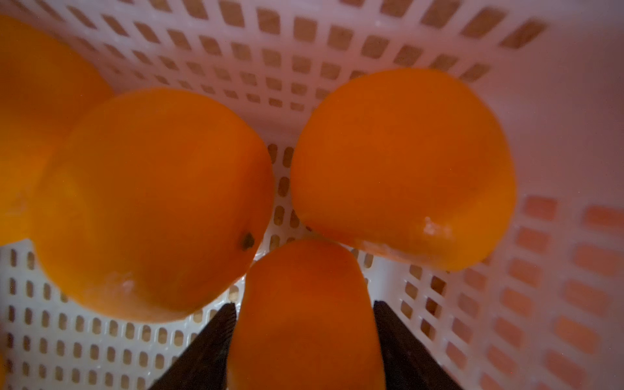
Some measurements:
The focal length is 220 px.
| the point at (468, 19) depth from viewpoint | 2.1 inches. |
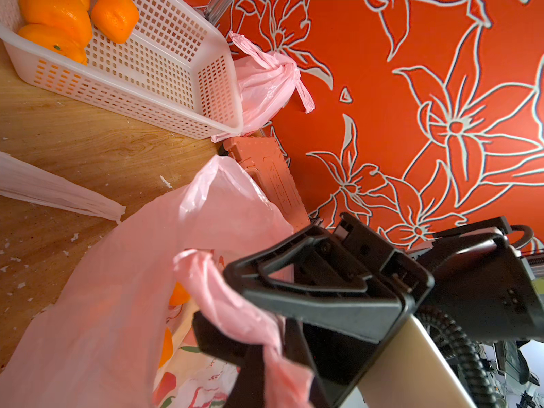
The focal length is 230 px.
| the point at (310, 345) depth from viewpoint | 5.0 inches. |
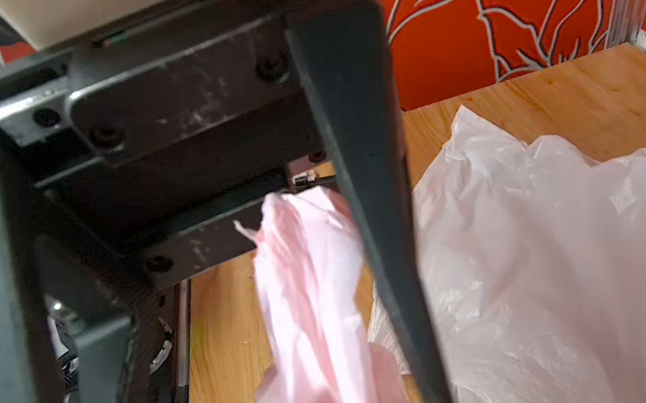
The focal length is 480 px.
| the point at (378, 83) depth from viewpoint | 3.8 inches. |
